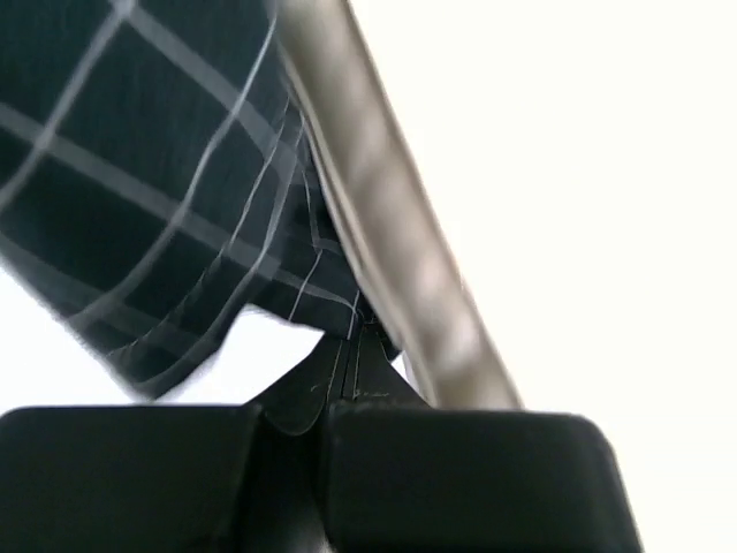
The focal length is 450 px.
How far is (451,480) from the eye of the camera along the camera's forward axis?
3.0 centimetres

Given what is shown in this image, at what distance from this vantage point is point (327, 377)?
9.4cm

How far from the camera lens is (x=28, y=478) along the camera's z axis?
31 mm

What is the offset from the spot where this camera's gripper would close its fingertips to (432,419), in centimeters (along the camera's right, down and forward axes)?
(1.1, -0.6, -11.6)

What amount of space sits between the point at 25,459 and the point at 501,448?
0.110 feet

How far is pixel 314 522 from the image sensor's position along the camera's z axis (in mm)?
67

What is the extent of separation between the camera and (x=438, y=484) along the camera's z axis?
0.099ft

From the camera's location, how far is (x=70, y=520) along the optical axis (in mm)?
29

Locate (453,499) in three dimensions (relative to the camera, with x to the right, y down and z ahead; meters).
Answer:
(0.006, 0.014, 0.030)

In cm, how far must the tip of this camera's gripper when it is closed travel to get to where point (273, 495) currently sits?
10.1

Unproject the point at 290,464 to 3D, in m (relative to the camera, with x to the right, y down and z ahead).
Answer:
(-0.008, 0.019, 0.047)

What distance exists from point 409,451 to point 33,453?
2.7cm

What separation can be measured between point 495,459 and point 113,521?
0.026 m

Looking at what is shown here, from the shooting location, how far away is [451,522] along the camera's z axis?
1.14 inches

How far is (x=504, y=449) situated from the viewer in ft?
0.104

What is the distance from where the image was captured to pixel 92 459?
0.031 meters

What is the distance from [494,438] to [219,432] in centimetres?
2.0

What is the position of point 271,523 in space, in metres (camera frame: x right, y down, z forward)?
(-0.010, 0.026, 0.048)

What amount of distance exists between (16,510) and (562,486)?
0.119 feet
